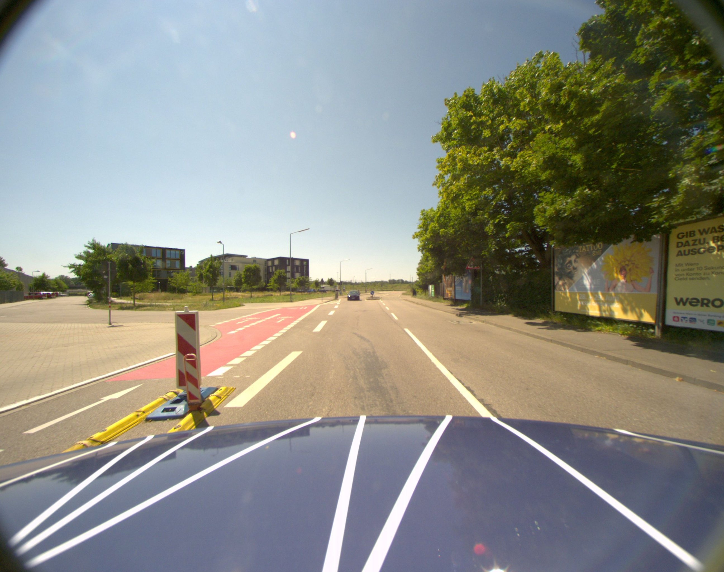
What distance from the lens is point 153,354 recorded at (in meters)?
7.19

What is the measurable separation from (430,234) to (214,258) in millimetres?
35469

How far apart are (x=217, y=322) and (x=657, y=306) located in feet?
54.6

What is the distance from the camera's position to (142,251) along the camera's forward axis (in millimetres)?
26577

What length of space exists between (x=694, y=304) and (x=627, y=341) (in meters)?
1.61

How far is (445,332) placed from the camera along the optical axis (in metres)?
9.68

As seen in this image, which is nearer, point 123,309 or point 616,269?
point 616,269

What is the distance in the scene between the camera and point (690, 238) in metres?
6.19

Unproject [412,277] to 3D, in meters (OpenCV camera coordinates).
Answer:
(8.51, -1.93, 44.01)

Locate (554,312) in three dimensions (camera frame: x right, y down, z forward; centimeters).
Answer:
(783, 96, 1041)

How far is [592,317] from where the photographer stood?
8.74 metres

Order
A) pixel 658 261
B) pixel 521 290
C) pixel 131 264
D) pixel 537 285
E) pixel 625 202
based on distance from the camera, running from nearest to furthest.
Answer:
pixel 625 202 → pixel 658 261 → pixel 537 285 → pixel 521 290 → pixel 131 264

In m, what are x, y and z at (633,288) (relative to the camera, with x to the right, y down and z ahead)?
(7.91, 0.00, 7.45)

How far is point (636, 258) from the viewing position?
7410 mm

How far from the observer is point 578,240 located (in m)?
6.62

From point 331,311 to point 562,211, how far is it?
593 inches

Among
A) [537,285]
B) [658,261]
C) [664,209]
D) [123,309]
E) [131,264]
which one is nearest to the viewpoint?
[664,209]

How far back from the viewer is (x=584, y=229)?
6065 millimetres

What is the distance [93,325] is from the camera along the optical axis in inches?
537

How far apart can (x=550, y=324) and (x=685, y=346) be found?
4.02 meters

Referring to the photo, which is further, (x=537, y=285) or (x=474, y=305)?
(x=474, y=305)

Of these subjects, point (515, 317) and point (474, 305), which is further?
point (474, 305)

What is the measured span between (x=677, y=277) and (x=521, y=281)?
670 centimetres
